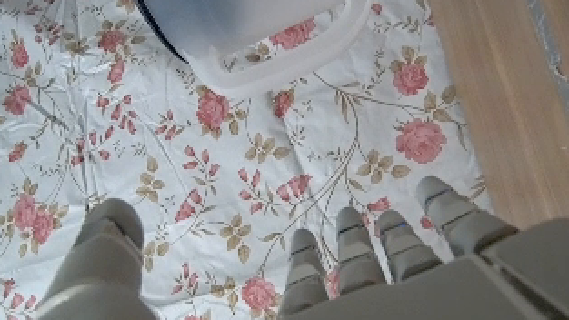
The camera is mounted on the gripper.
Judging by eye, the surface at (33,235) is 72cm from the camera.
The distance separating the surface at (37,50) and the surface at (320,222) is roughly 63cm.
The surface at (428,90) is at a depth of 58cm.
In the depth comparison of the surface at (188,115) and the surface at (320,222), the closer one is the surface at (320,222).
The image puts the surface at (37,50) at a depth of 81cm.
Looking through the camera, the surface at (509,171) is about 43cm away.
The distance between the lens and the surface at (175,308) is 61cm.
